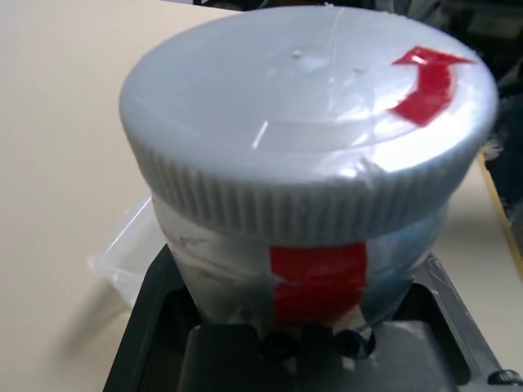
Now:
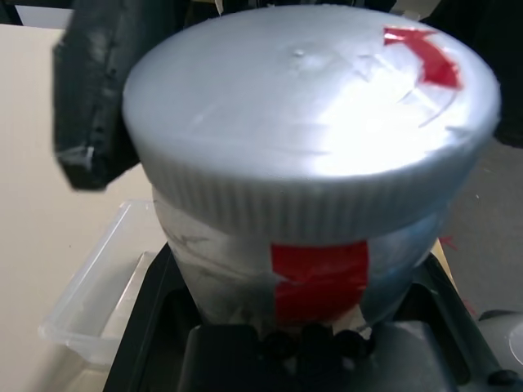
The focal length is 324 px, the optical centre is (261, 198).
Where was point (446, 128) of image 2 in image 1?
moved
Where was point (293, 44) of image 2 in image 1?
moved
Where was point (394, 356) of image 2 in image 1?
on the gripper
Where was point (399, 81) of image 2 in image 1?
moved
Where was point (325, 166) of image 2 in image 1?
moved
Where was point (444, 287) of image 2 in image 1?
on the gripper
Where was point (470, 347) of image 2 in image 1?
on the gripper
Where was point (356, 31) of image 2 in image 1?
moved
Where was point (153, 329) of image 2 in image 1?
on the gripper
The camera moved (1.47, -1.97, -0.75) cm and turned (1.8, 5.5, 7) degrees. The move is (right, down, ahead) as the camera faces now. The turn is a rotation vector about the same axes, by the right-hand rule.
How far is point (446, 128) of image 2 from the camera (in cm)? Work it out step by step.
Same point in image 1: it moved, so can't triangulate
Estimated depth ≈ 4.7 cm
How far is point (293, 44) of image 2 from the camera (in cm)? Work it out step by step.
Same point in image 1: it moved, so can't triangulate
Estimated depth ≈ 6.1 cm
